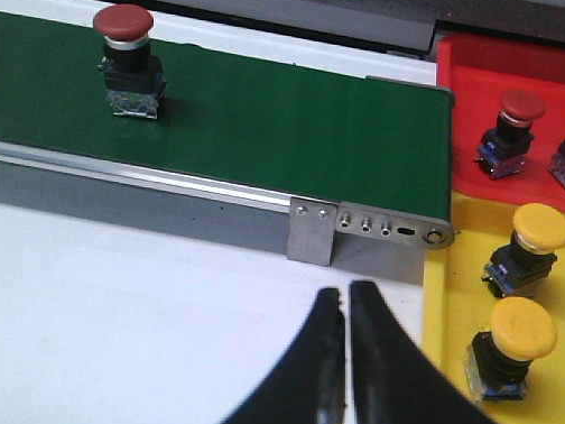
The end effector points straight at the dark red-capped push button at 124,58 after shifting 15.1 cm left and 1.4 cm up.
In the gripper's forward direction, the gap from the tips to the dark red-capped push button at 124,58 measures 27.9 cm.
